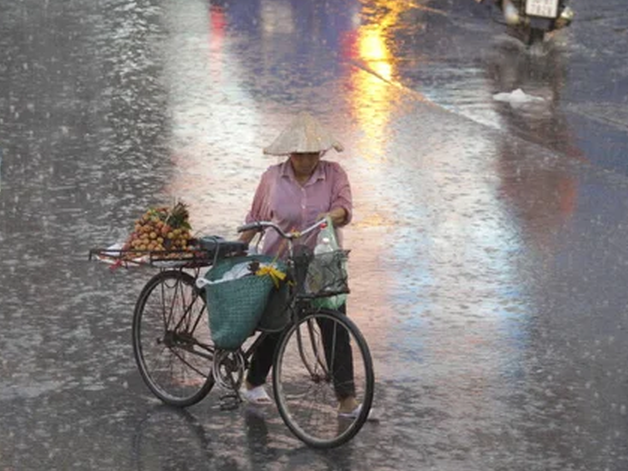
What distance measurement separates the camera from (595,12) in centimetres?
4247

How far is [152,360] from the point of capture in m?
18.5

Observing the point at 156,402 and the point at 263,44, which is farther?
the point at 263,44

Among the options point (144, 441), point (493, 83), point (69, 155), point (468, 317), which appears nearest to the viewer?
point (144, 441)

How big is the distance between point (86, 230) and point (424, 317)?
4058mm

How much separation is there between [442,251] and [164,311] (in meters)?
5.45

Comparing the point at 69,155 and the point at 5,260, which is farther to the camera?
the point at 69,155

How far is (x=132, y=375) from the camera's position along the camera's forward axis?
1871cm

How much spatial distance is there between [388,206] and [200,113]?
596cm

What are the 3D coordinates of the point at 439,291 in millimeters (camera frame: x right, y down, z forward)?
(732, 327, 21869)

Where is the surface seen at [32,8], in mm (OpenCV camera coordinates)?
(-3112, -2508, 41498)

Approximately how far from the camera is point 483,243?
24060mm

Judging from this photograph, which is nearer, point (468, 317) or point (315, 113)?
point (468, 317)

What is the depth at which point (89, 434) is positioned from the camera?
16.9 metres

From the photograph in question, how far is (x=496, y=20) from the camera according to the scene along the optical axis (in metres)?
40.5

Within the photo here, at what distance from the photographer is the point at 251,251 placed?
1911cm

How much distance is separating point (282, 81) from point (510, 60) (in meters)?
3.32

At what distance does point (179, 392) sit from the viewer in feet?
59.0

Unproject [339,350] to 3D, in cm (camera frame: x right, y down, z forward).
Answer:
(12, 52, 1705)

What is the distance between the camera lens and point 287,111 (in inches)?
1249

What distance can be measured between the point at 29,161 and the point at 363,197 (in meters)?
3.03

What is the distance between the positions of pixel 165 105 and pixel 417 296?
1074cm

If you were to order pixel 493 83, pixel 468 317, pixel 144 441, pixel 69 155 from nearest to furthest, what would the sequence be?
pixel 144 441, pixel 468 317, pixel 69 155, pixel 493 83
